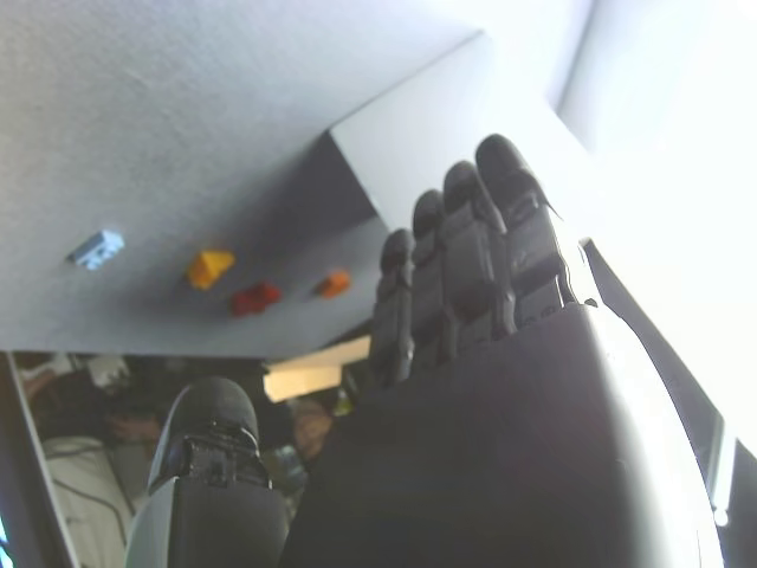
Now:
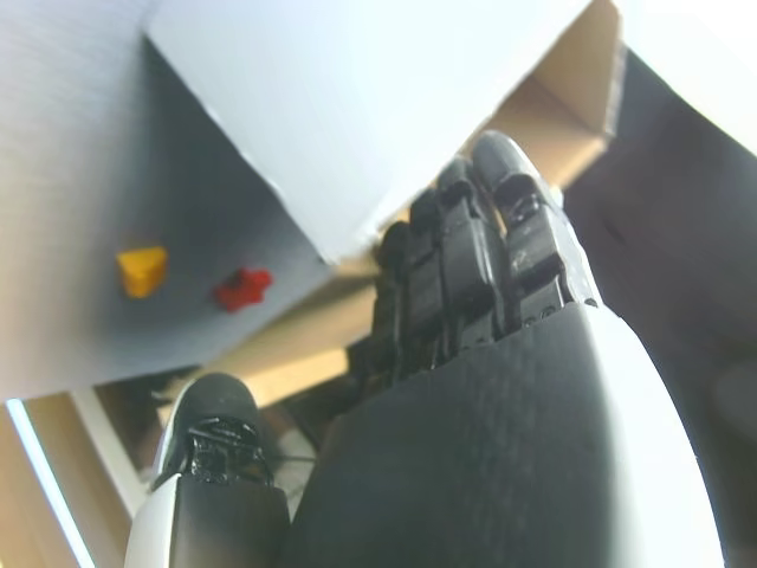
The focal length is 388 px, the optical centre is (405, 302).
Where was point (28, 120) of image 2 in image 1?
[231, 156]
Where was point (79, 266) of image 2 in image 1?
[173, 253]
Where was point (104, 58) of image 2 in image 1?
[295, 137]
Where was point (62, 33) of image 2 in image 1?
[287, 119]
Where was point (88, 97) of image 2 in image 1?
[271, 154]
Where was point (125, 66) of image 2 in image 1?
[302, 144]
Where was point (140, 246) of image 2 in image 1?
[219, 249]
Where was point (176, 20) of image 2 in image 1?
[357, 137]
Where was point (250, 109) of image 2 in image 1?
[402, 211]
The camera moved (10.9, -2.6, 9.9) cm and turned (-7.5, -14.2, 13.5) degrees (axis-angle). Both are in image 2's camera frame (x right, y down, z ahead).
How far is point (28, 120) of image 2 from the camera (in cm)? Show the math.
Same point in image 1: (231, 156)
Lens distortion: too large to triangulate
Depth by eye ~ 18.9 cm
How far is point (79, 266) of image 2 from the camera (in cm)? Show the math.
Same point in image 1: (173, 253)
Lens distortion: small
Corrected for the turn = (173, 253) rotated by (7.5, 14.2, -13.5) degrees = (276, 249)
Disparity in x = 276 - 79 = 197 px
Pixels from centre = 276 - 405 = -129 px
Depth = (focal length * move right - pixels from centre * move ahead) / disparity = (388 * 10.9 - (-129) * 9.9) / 197 = (4229.2 - (-1277.1)) / 197 = 5506.3 / 197 = 28.0 cm
